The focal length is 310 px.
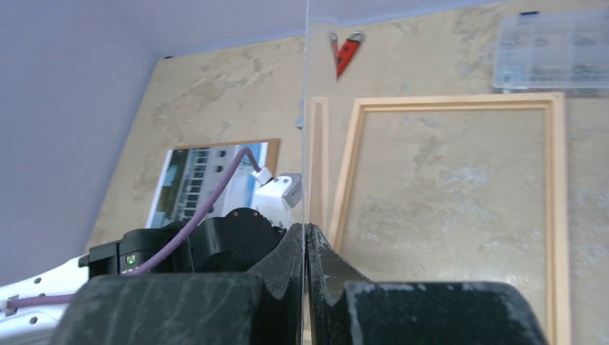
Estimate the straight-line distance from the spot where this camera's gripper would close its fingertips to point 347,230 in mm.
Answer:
413

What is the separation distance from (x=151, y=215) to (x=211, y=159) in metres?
0.200

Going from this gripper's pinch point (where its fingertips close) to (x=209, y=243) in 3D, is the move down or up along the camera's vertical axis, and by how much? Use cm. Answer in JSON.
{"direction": "down", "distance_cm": 3.3}

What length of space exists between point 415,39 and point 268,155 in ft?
1.270

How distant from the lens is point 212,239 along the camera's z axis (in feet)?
0.908

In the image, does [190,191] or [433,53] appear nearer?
[433,53]

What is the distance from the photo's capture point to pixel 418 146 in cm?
55.3

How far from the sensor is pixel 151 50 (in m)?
0.953

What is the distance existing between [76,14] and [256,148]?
588mm

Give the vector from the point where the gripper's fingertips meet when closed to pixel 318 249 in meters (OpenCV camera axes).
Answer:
(0.005, -0.002, -0.042)

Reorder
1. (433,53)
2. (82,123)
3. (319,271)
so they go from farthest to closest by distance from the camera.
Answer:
1. (82,123)
2. (433,53)
3. (319,271)

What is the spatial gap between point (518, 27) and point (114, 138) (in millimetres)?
987

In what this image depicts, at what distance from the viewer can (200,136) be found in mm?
776

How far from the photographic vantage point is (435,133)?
54.8 cm

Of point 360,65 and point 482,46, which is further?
point 360,65

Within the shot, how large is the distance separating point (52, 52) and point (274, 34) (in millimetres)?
531

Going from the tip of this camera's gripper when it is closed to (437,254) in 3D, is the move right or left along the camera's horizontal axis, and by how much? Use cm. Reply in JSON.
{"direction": "right", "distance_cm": 19.9}

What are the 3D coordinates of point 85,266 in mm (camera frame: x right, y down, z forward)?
(-205, 82, 282)

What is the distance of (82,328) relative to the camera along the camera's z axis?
0.030 m

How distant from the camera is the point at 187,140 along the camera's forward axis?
789 mm

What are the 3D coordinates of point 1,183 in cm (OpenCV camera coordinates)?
(-65.9, 1.4, 65.9)

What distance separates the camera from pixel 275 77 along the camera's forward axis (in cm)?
74.7

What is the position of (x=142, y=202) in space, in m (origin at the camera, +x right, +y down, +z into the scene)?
(-0.419, 0.064, 0.774)

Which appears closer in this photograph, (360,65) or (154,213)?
(360,65)

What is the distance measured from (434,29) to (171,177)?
67.4 centimetres

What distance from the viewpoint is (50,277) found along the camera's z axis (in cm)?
27.5

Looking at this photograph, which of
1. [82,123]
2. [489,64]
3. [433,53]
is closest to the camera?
[489,64]
